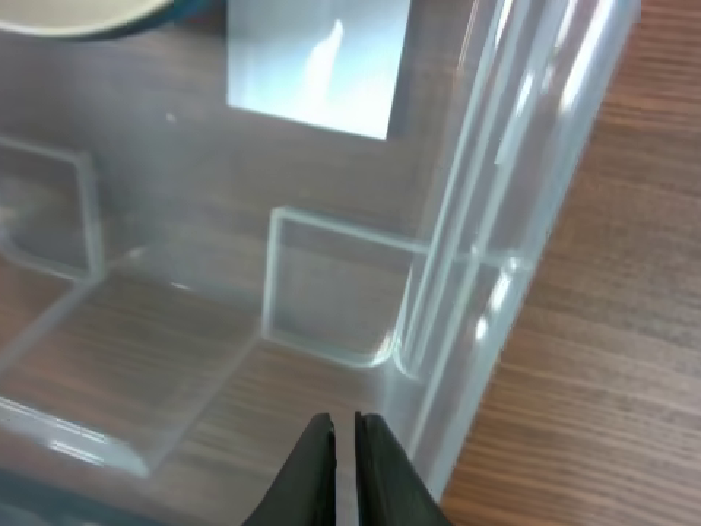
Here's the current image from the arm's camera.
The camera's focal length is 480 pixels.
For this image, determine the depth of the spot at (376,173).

Looking through the camera, the spot at (376,173) is about 204 millimeters away.

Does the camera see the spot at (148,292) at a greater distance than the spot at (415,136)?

yep

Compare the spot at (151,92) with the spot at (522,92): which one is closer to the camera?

The spot at (151,92) and the spot at (522,92) differ in depth, and the closer of them is the spot at (522,92).

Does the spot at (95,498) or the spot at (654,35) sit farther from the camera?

When the spot at (95,498) and the spot at (654,35) are compared by camera distance, the farther is the spot at (95,498).

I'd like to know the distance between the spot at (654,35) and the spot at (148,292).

The distance from the spot at (654,35) to the spot at (148,292) is 264 millimeters.

